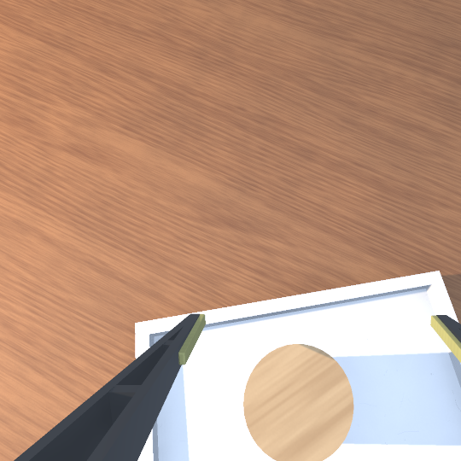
Q: 3.3 cm forward along the gripper axis — would that still leave it short of the tray near (375, 355)?
Options: Yes | No
A: Yes
Q: To grab the tray near (375, 355), do I steer left or right?
Options: left | right
A: right
Q: To line the hand up with the cylinder near (298, 404), how far left or right, and how far up or down?
Options: left by 0.7 cm / down by 3.4 cm | left by 0.7 cm / up by 3.4 cm
A: left by 0.7 cm / down by 3.4 cm
Q: Give the end-effector-frame move to pixel (380, 370), all three parts.
Options: left by 4.4 cm / up by 6.4 cm / forward by 6.4 cm | right by 4.4 cm / up by 6.4 cm / forward by 6.4 cm | left by 4.4 cm / down by 6.4 cm / forward by 6.4 cm | right by 4.4 cm / down by 6.4 cm / forward by 6.4 cm
A: right by 4.4 cm / down by 6.4 cm / forward by 6.4 cm
Q: Give the sideways, vertical and forward/back distances from the fingertips to pixel (213, 345).
Options: right by 5.7 cm / down by 5.0 cm / forward by 6.7 cm | right by 5.7 cm / up by 5.0 cm / forward by 6.7 cm | left by 5.7 cm / up by 5.0 cm / forward by 6.7 cm | left by 5.7 cm / down by 5.0 cm / forward by 6.7 cm
A: left by 5.7 cm / down by 5.0 cm / forward by 6.7 cm
Q: Based on the hand-eye camera, up or down to aim at the tray near (375, 355)?
Options: up | down
A: down
